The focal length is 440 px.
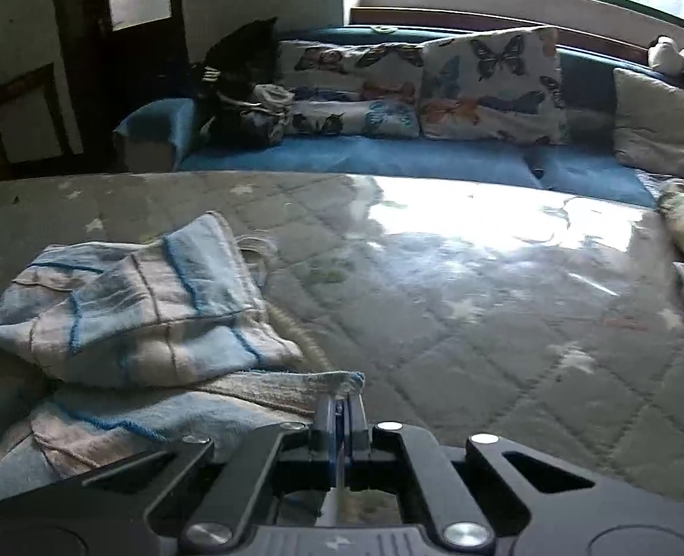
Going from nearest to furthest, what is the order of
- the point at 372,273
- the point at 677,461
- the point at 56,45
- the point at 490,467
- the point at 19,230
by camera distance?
the point at 490,467 → the point at 677,461 → the point at 372,273 → the point at 19,230 → the point at 56,45

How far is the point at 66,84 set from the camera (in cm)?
201.6

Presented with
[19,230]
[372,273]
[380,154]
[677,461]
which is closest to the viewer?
[677,461]

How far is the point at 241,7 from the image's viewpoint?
1.694 meters

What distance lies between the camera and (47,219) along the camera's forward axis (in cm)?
39.4

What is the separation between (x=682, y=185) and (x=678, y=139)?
1440mm

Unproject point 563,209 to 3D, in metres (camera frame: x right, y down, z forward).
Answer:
(0.203, -0.065, 0.363)

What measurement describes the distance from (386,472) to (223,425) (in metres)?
0.080

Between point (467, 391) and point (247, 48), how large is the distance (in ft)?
5.832

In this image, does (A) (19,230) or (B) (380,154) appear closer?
(A) (19,230)

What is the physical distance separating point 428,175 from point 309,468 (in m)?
1.189

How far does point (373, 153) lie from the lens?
4.415 feet

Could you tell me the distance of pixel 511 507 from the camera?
0.063 metres

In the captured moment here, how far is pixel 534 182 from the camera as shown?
118.6cm

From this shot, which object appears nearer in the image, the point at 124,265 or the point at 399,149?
the point at 124,265

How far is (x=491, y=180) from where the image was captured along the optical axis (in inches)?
46.61

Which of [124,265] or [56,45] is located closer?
[124,265]

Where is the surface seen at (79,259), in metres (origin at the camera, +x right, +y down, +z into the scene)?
(-0.202, -0.016, 0.296)

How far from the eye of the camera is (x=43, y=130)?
2.211 m

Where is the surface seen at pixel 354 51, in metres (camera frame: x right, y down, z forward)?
(0.052, -0.879, 1.544)

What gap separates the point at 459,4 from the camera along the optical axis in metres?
1.968

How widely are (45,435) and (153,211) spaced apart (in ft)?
0.933

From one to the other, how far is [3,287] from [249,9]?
1862mm
